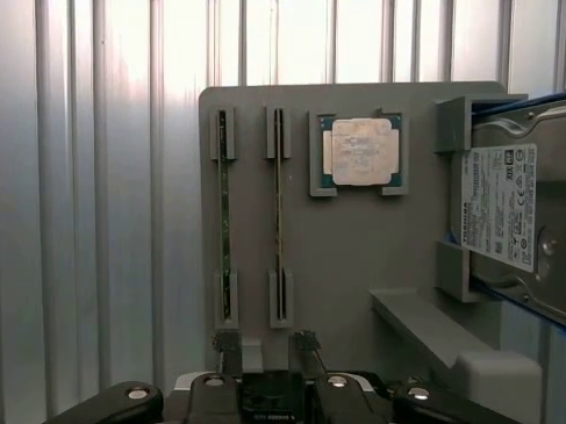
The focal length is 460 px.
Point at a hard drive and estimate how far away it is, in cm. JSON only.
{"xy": [536, 167], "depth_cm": 21.4}
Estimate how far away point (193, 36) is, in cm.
31.6
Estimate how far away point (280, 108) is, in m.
0.288
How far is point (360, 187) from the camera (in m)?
0.310
